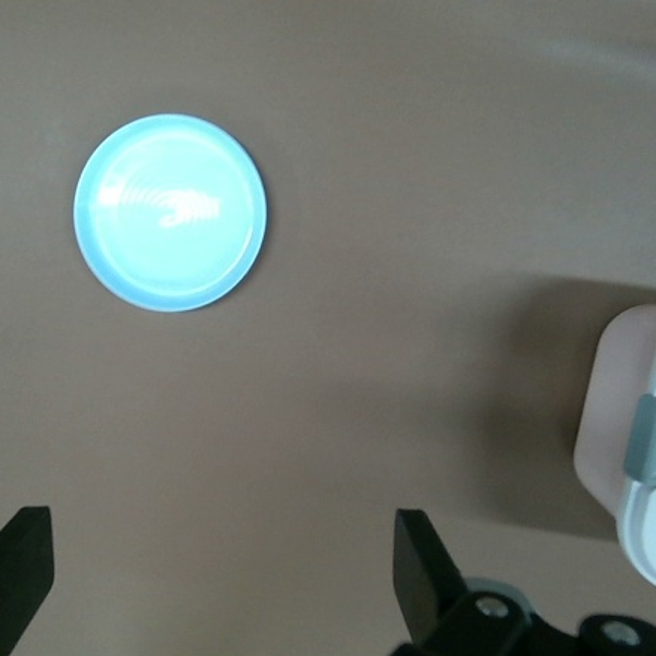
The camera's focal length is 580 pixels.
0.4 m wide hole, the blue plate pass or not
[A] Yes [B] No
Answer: [A]
